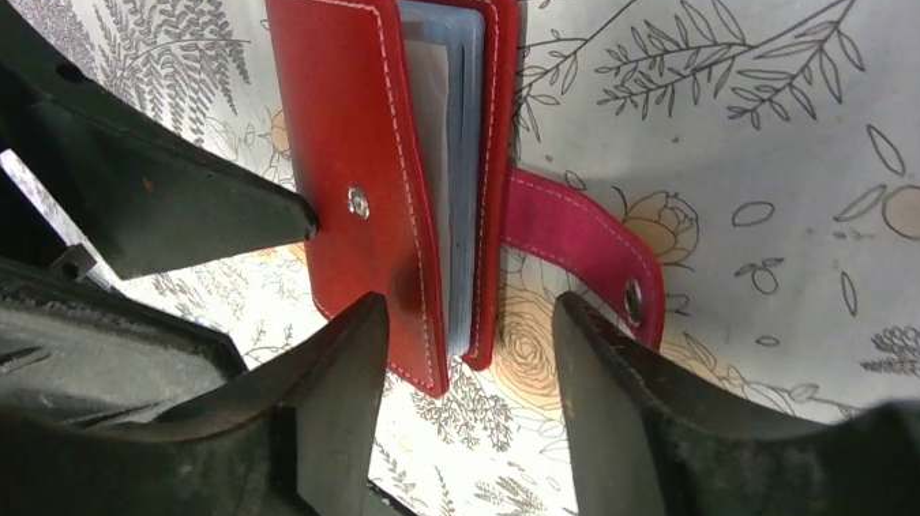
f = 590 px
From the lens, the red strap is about 14.2 cm away.
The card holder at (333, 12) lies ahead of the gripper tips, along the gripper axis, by 3.3 cm.
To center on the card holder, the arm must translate left.
